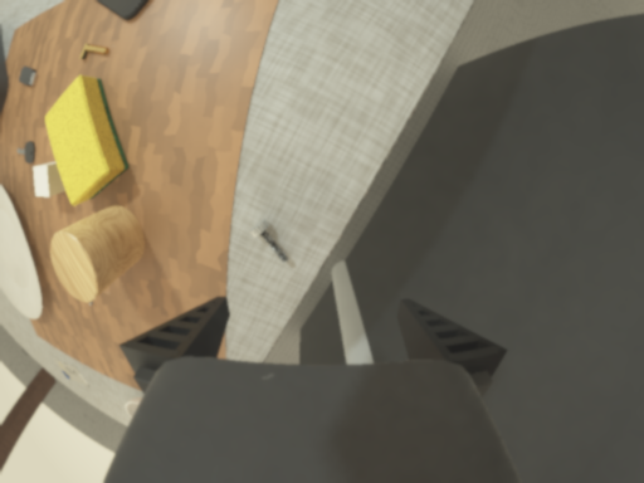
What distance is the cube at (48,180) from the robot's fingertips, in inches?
10.1 inches
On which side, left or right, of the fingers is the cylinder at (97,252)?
left
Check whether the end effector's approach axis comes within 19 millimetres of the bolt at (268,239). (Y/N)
N
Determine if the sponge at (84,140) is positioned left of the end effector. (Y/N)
Y
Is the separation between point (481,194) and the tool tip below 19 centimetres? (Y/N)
N
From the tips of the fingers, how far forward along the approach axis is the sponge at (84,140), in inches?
2.2 inches
